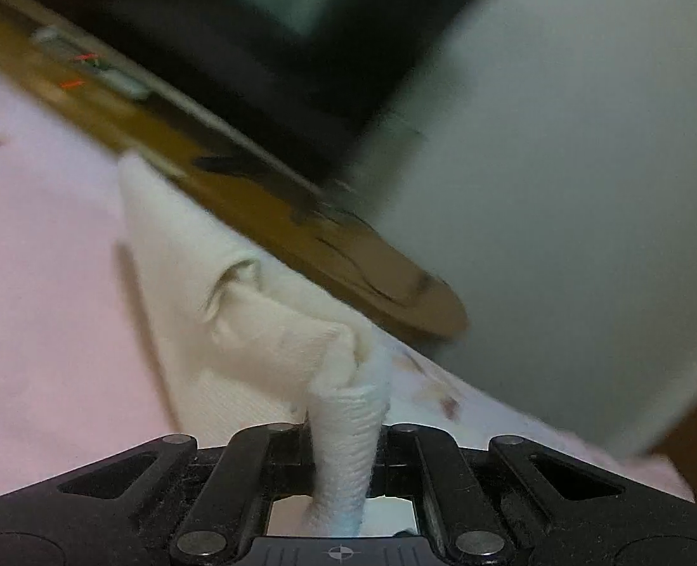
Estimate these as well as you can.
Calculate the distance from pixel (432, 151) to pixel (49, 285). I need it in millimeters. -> About 1040 mm apart.
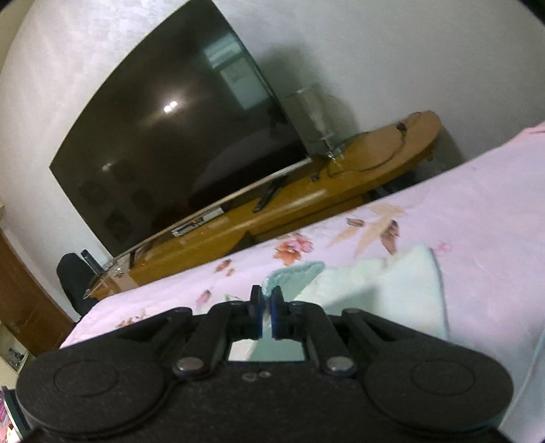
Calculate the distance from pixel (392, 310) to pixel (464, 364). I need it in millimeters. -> About 180 mm apart.
